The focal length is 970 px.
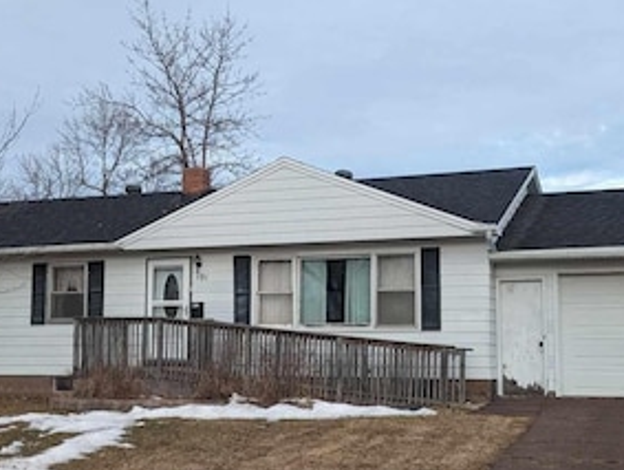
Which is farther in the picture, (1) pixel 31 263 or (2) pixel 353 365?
(1) pixel 31 263

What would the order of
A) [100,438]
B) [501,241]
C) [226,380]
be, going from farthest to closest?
[501,241] → [226,380] → [100,438]

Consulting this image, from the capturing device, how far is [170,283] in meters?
18.5

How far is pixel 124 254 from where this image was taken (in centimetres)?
1865

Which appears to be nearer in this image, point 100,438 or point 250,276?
point 100,438

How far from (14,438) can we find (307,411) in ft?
12.9

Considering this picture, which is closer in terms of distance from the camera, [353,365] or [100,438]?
[100,438]

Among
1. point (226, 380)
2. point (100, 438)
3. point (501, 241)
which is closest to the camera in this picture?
point (100, 438)

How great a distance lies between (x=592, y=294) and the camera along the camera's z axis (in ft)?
52.7

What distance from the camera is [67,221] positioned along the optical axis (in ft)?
66.8

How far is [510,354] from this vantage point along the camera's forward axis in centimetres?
1635

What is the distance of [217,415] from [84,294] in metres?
7.10

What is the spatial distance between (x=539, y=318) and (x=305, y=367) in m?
4.29

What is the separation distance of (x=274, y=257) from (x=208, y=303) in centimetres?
155

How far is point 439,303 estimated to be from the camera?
16.4 meters

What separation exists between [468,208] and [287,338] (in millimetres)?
4483

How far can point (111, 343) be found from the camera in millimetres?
14419

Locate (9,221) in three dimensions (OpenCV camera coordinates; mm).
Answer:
(-6464, -273, 20790)

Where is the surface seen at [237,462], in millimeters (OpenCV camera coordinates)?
(-778, 2356, 10032)

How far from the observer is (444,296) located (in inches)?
645

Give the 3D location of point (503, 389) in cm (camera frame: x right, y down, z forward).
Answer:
(319, 258, 1623)

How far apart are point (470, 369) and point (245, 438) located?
5762 millimetres

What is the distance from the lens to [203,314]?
1792 centimetres
